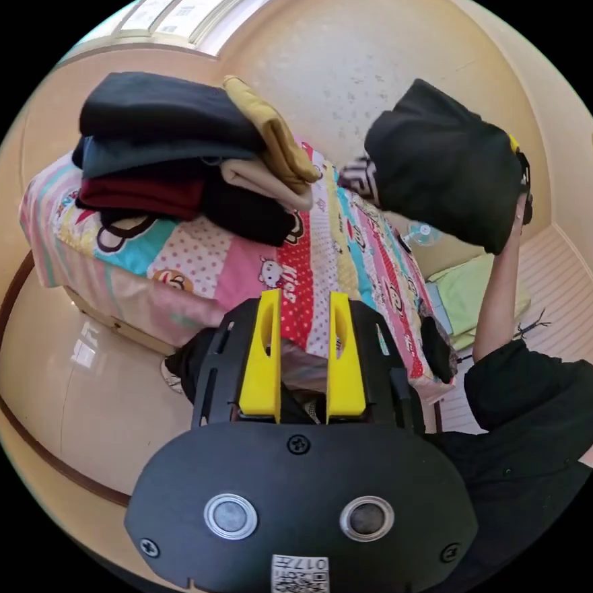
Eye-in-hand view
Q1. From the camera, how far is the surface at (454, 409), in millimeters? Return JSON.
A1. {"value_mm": 1700}

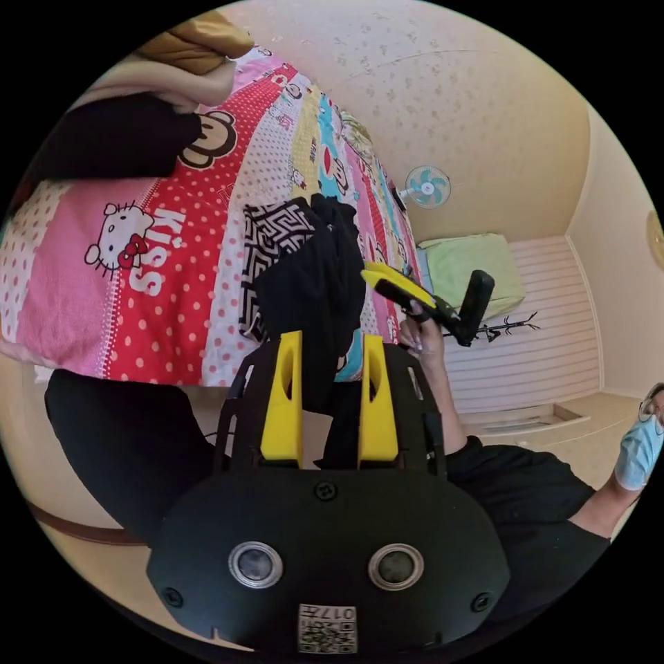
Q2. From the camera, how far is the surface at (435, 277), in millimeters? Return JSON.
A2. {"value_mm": 2062}

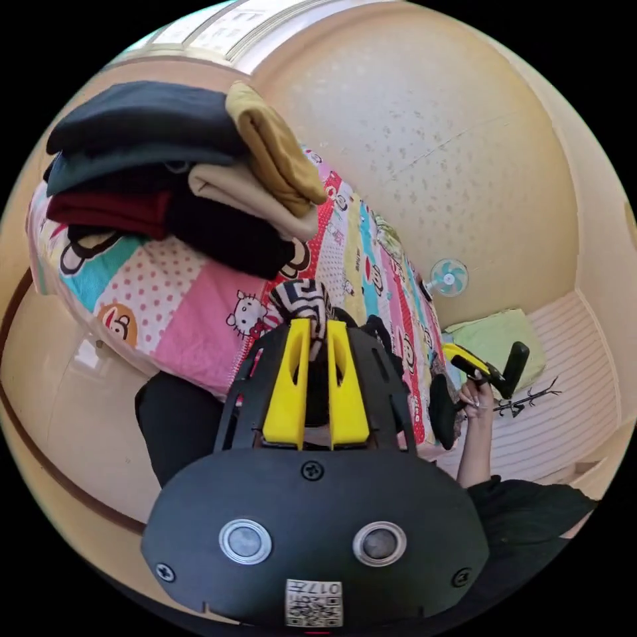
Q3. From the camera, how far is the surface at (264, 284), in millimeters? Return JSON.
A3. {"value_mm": 336}

